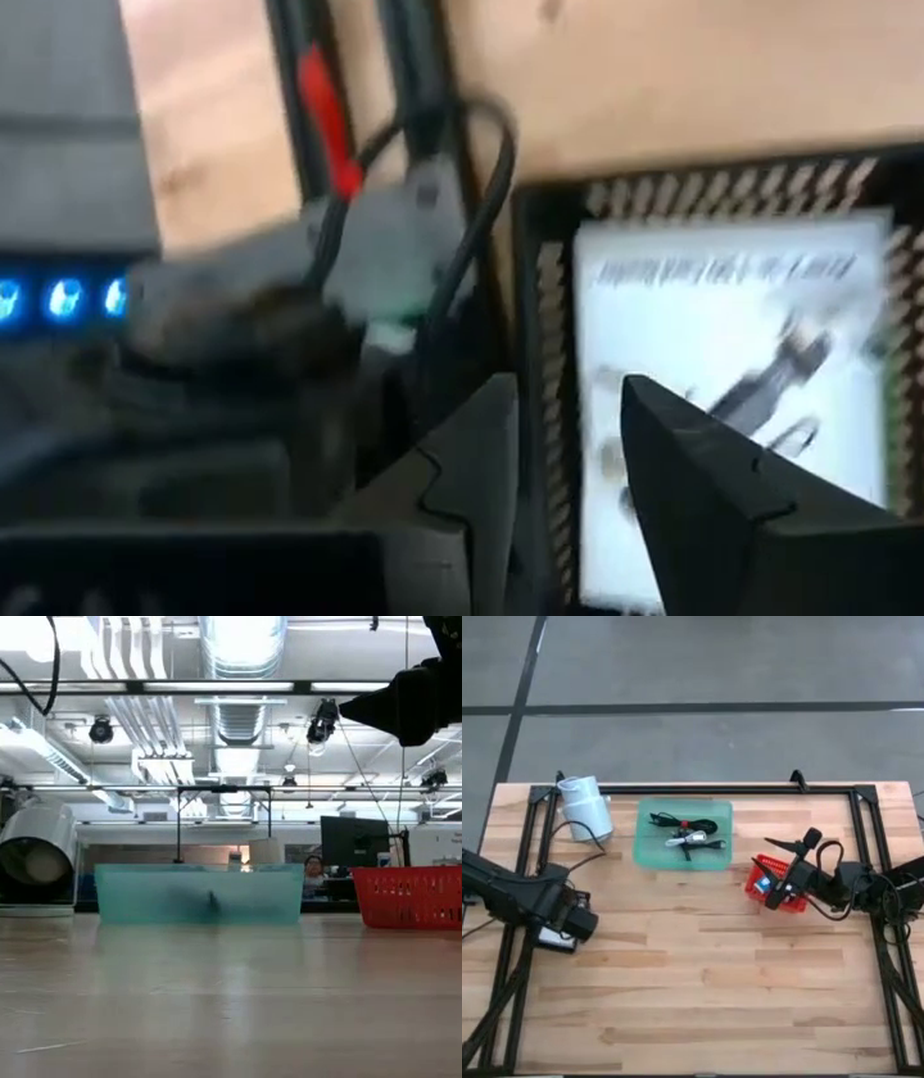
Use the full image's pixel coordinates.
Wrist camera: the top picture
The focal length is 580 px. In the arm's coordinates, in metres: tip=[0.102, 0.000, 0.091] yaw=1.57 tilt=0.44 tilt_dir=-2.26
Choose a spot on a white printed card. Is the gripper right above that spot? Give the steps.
White printed card: at (711, 329)
Where the gripper would land: (649, 329)
Gap right in the picture ≈ 0.021 m
Gap up in the picture ≈ 0.000 m
Picture right, in the arm's axes = (cos(yaw), sin(yaw)) = (cos(1.57), sin(1.57)) = (0.001, 1.000)
Picture up, in the arm's axes = (-sin(yaw), cos(yaw)) = (-1.000, 0.001)
Move = gap right · picture right + gap up · picture up = 0.021 · (0.001, 1.000) + 0.000 · (-1.000, 0.001) = (0.000, 0.021) m
New position = tip + move = (0.102, 0.000) + (0.000, 0.021) = (0.102, 0.021) m
Length of the move = √(0.000² + 0.021²) = 0.021 m
Lined up (within 0.02 m)? 0.021 ≥ 0.02, so no
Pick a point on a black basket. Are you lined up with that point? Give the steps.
Black basket: at (919, 329)
Where the gripper would land: (649, 329)
Gap right in the picture ≈ 0.085 m
Gap up in the picture ≈ 0.002 m
Picture right, in the arm's axes = (cos(yaw), sin(yaw)) = (cos(1.57), sin(1.57)) = (0.001, 1.000)
Picture up, in the arm's axes = (-sin(yaw), cos(yaw)) = (-1.000, 0.001)
Move = gap right · picture right + gap up · picture up = 0.085 · (0.001, 1.000) + 0.002 · (-1.000, 0.001) = (-0.002, 0.085) m
New position = tip + move = (0.102, 0.000) + (-0.002, 0.085) = (0.100, 0.085) m
Length of the move = √((-0.002)² + 0.085²) = 0.085 m
Lined up (within 0.02 m)? 0.085 ≥ 0.02, so no
